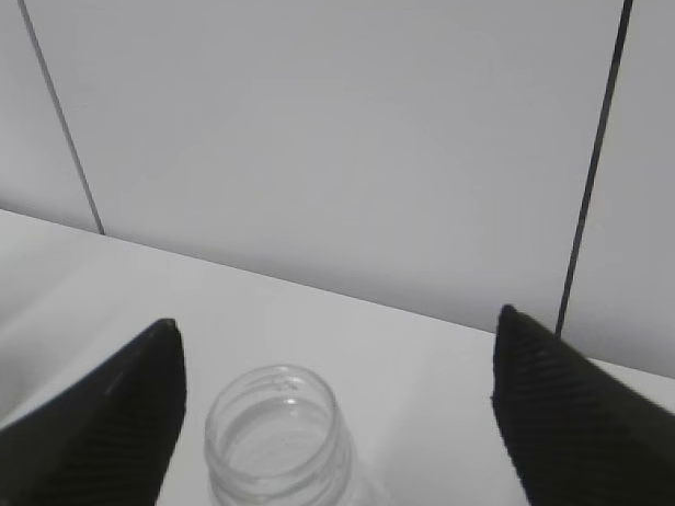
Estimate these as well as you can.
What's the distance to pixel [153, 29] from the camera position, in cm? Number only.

36.0

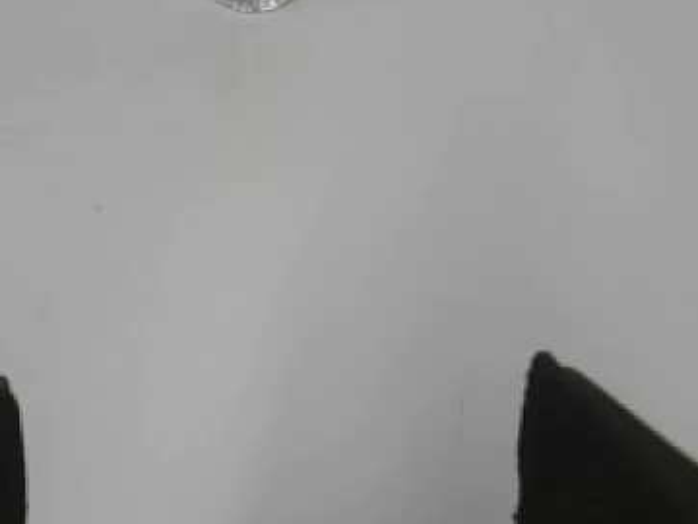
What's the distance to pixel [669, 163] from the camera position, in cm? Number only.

44.8

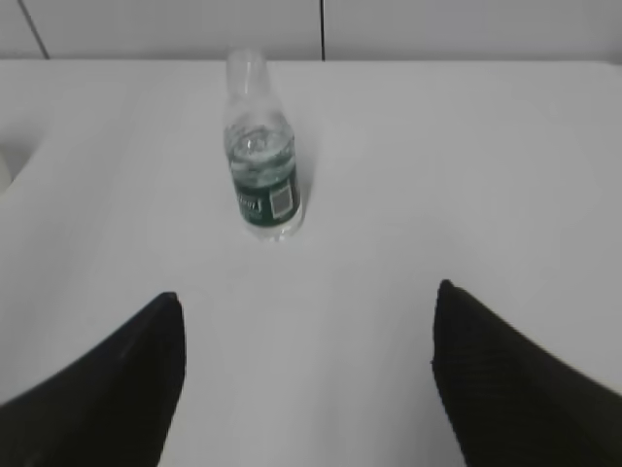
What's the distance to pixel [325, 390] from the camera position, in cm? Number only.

36.7

